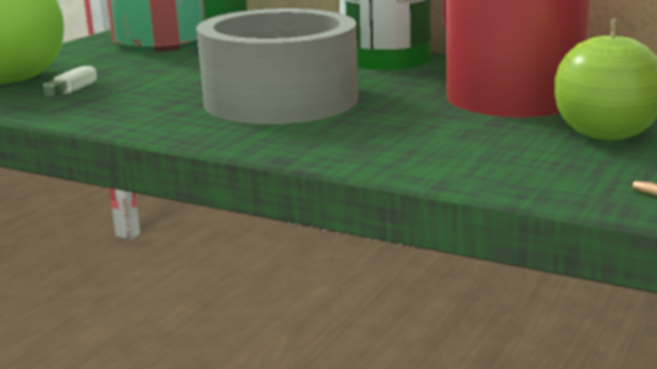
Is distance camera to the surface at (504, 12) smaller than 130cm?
yes
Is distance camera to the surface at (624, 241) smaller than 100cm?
yes
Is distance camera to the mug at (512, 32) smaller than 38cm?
no
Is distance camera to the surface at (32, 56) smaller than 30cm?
no
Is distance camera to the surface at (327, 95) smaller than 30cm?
no
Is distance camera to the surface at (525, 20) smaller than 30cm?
no
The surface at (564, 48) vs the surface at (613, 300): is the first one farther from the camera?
no
